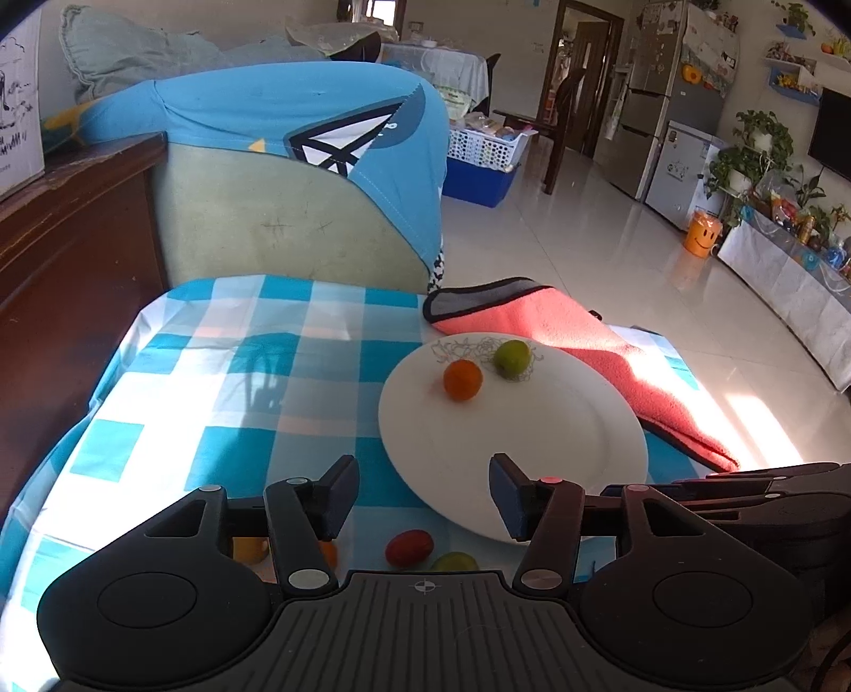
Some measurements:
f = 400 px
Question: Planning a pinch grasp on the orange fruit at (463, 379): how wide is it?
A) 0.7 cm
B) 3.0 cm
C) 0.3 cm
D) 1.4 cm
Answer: B

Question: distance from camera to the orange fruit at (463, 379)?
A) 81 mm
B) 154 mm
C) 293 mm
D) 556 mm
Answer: C

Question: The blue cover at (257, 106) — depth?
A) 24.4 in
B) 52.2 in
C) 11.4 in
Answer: C

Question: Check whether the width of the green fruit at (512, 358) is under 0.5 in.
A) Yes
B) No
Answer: B

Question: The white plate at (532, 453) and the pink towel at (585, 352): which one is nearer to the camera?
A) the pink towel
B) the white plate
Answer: B

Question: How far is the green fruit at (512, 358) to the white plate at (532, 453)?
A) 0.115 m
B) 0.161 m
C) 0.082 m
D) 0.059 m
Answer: C

